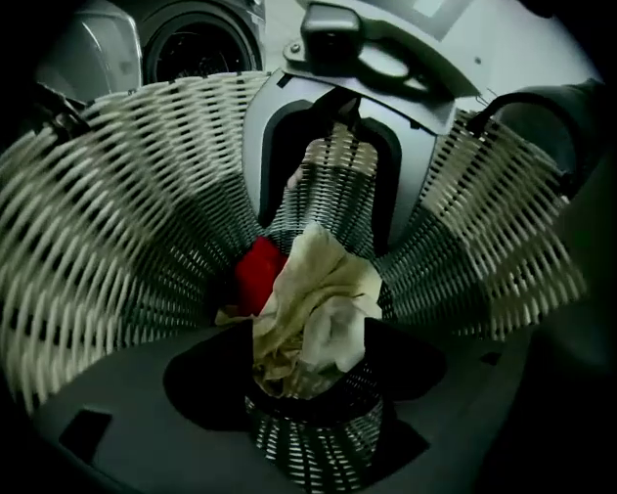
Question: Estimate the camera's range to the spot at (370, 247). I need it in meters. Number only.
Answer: 0.256

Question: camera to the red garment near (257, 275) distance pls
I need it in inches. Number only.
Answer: 9.7

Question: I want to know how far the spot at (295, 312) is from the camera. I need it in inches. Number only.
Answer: 9.2

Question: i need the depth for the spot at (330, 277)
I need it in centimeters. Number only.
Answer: 25.4

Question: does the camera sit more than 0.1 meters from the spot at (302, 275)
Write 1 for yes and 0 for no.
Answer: 1

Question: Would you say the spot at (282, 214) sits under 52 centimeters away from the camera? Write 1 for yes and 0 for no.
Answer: 1

